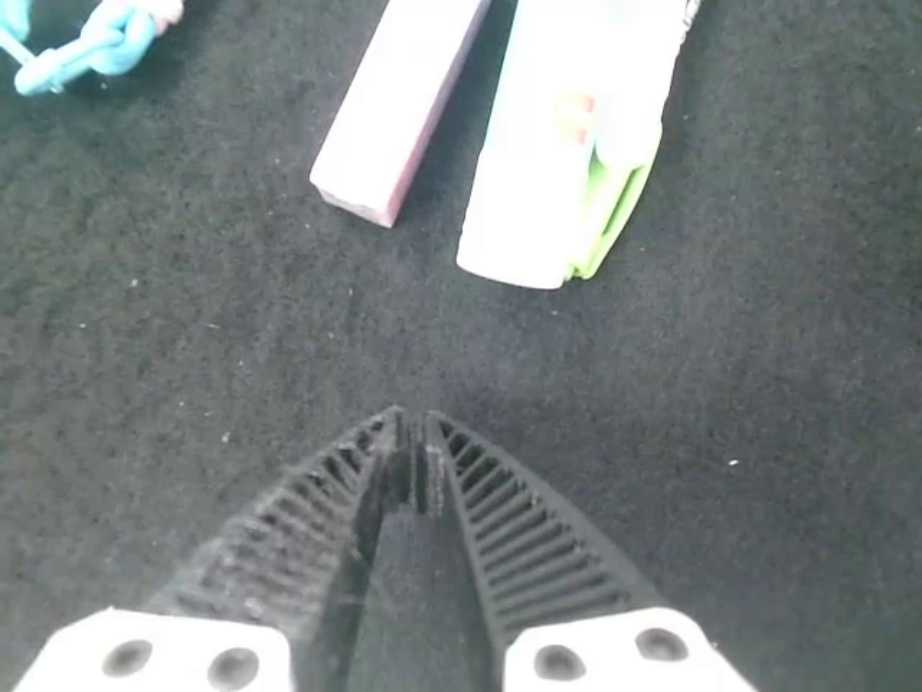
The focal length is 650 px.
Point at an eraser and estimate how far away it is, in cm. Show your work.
Position in the image: (405, 101)
Opposite edges: (354, 78), (440, 115)
Size in the image = sqrt((440 - 354)**2 + (115 - 78)**2) = 94 px
True size ~ 2.0 cm
Distance = focal length * true size / size in the image = 650 * 2.0 / 94 = 13.8 cm
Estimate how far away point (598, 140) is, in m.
0.131
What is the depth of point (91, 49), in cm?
14.5
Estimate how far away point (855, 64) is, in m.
0.146
